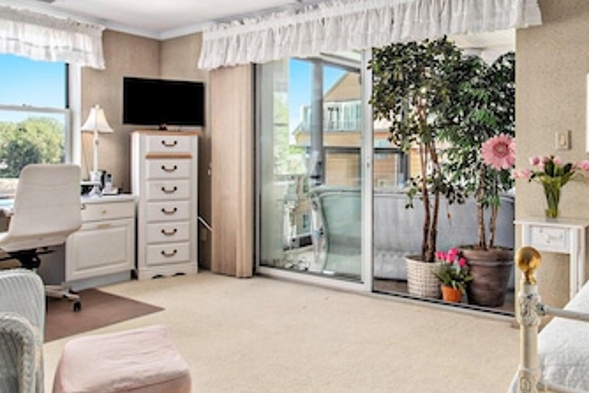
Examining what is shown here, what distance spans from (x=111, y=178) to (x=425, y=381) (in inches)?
143

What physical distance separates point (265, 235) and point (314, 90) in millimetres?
1434

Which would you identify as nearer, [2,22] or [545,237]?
[545,237]

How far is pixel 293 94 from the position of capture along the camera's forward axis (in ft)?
16.0

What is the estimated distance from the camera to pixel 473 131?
4068mm

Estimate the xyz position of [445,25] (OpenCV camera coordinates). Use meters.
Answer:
(1.03, -1.17, 3.53)

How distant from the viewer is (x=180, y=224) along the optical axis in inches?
202

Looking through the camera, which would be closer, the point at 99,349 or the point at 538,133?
the point at 99,349

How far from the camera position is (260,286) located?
4688 millimetres

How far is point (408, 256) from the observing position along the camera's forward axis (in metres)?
4.45

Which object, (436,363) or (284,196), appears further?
(284,196)

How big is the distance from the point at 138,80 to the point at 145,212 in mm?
1217

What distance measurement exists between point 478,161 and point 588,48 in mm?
1231

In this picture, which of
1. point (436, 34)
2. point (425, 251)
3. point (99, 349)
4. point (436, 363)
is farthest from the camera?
point (425, 251)

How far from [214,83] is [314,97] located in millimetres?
1058

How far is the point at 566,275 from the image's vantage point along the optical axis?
3294 millimetres

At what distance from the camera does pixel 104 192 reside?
4.91m

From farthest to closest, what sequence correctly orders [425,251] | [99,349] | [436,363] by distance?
[425,251] > [436,363] > [99,349]

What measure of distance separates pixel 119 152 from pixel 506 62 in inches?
144

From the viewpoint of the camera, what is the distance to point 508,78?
393 centimetres

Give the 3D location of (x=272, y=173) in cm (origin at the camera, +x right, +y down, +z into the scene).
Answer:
(-19, -23, 510)

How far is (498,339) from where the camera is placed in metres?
3.22

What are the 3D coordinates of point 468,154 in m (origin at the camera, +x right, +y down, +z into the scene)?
(1.35, -0.33, 4.08)
